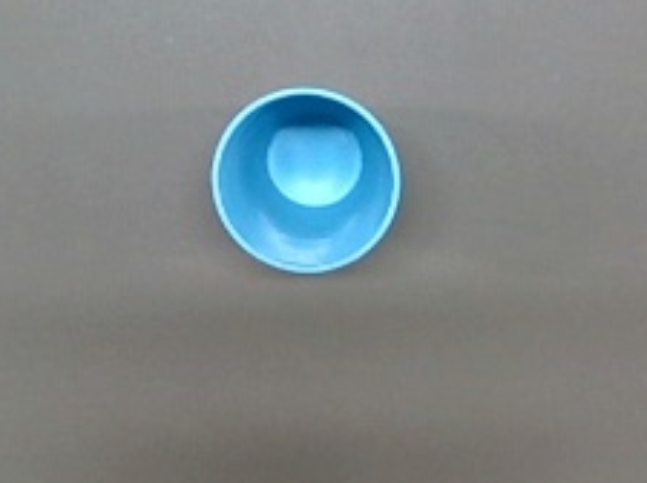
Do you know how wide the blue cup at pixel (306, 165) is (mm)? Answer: That'd be about 85 mm.
